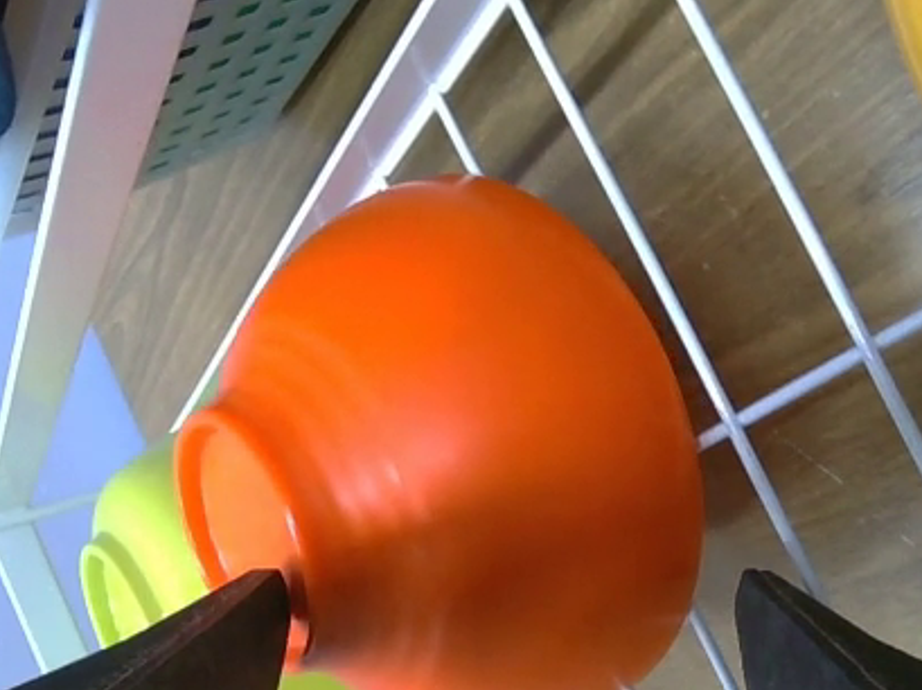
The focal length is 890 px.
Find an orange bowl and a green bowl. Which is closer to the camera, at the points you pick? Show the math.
Orange bowl: at (479, 447), depth ≈ 13.9 cm
Green bowl: at (140, 591), depth ≈ 22.8 cm
Depths: 13.9 < 22.8
Closer: orange bowl
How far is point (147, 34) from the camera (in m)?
0.12
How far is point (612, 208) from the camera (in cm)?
20.3
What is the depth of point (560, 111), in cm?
20.5
